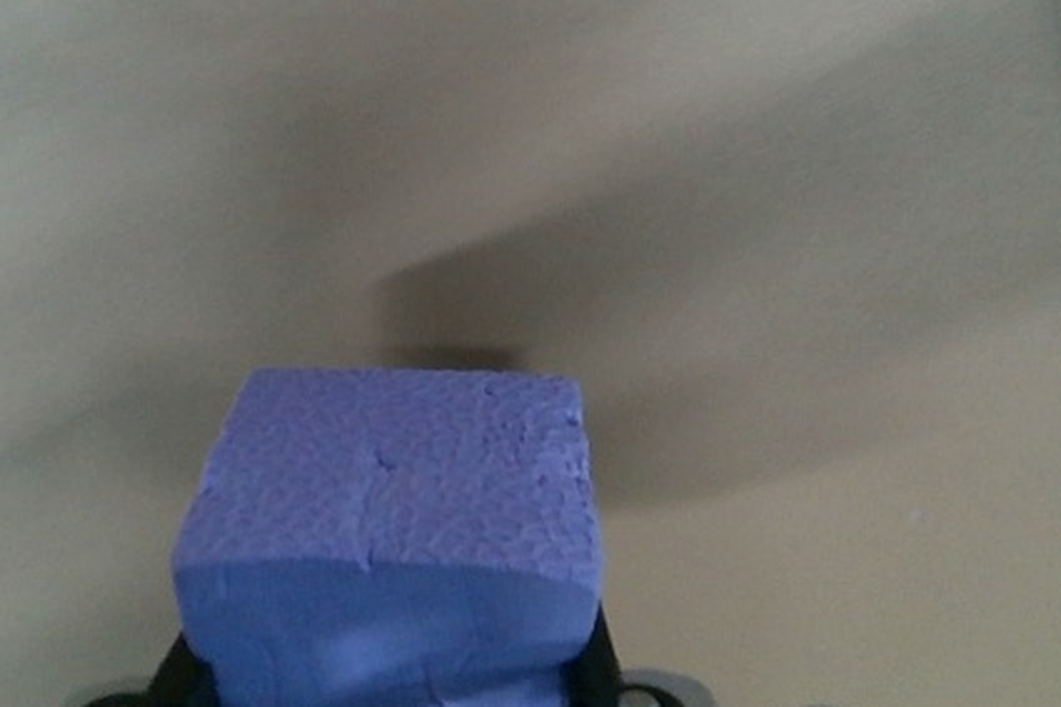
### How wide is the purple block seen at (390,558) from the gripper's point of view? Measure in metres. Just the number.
0.06

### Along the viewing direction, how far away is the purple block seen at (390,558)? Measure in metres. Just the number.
0.12

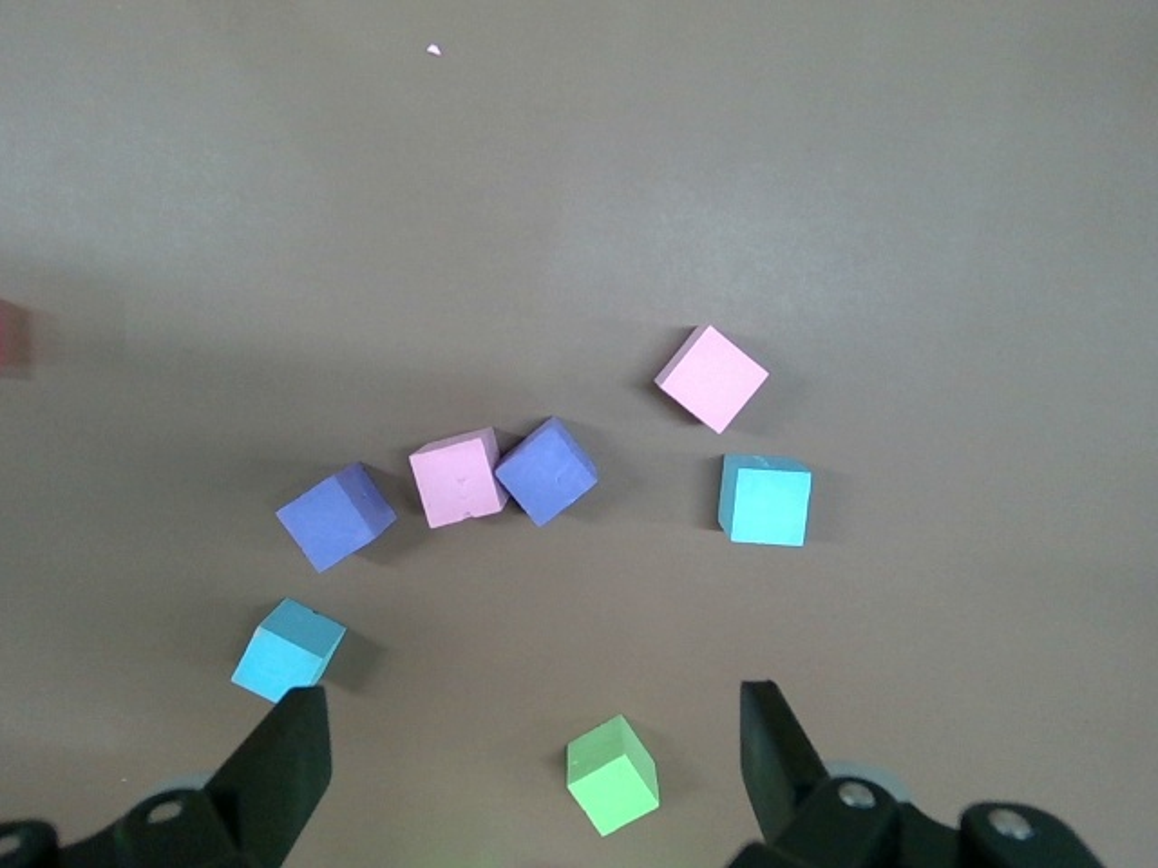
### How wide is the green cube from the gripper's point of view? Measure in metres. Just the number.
0.08

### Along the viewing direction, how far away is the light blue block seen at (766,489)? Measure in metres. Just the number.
0.55

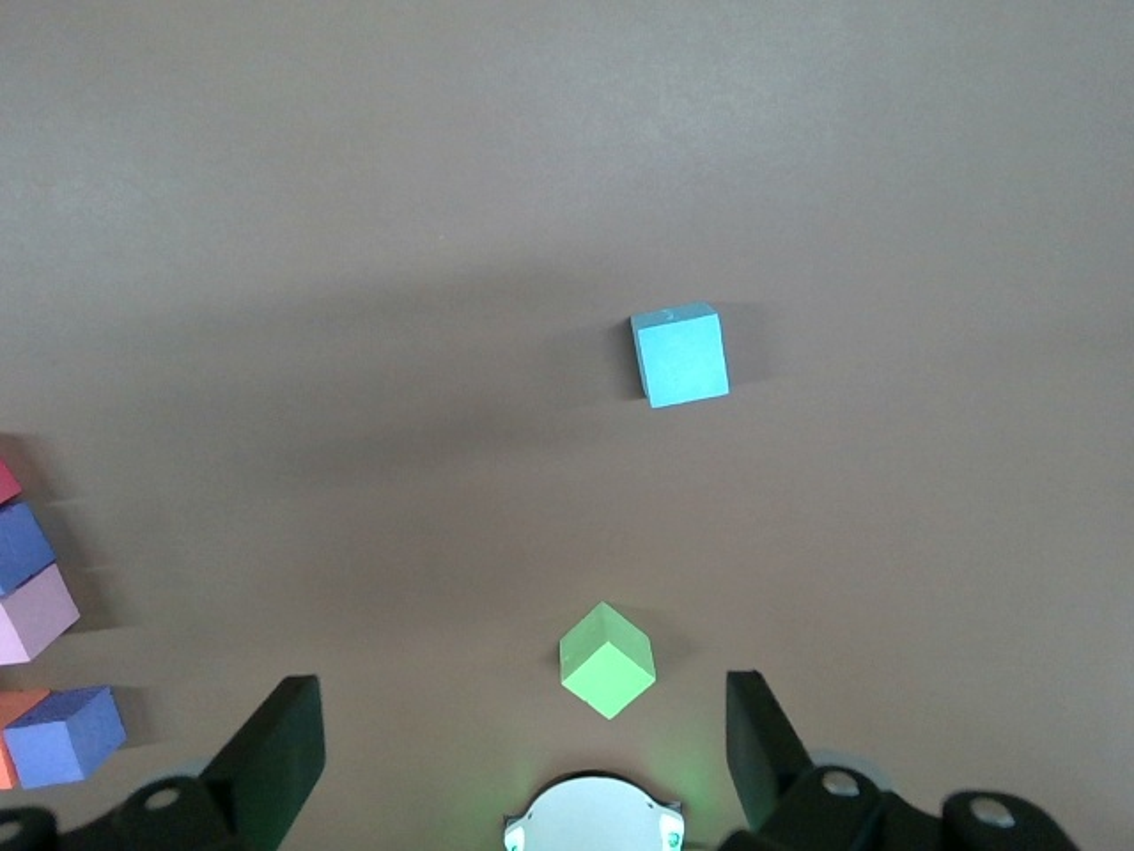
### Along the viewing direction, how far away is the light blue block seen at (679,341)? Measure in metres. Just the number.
0.49

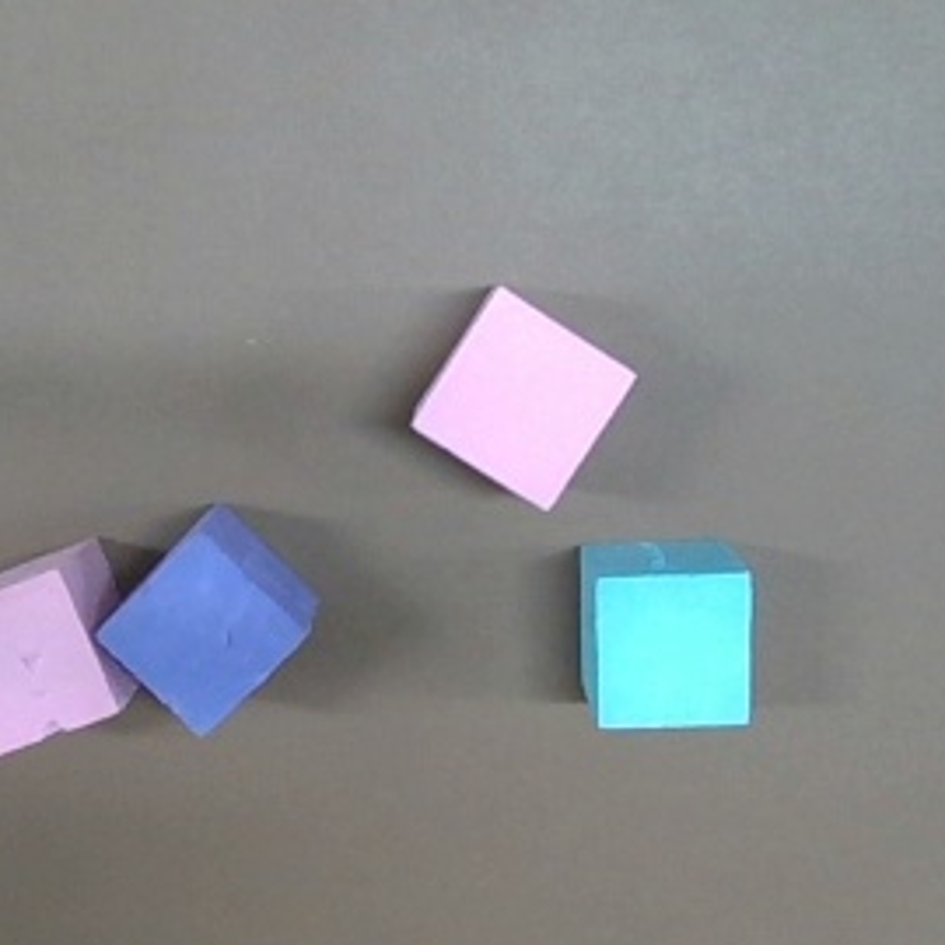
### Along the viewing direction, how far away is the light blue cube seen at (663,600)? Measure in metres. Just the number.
0.51

